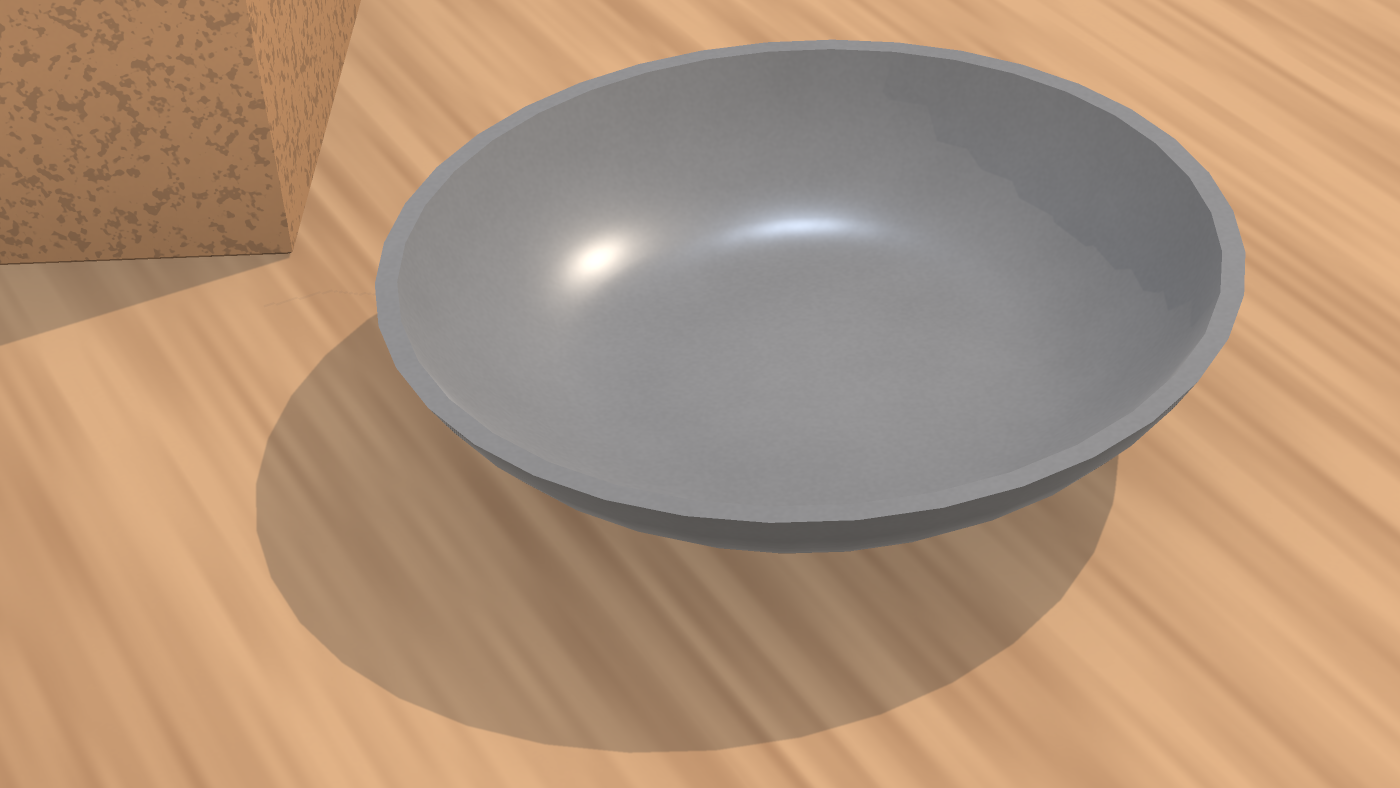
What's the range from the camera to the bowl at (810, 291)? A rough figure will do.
36 centimetres
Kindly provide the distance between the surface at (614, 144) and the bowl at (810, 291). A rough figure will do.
4 centimetres
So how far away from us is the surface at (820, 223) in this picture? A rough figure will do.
37 centimetres
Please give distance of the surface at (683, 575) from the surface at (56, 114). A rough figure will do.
13 centimetres
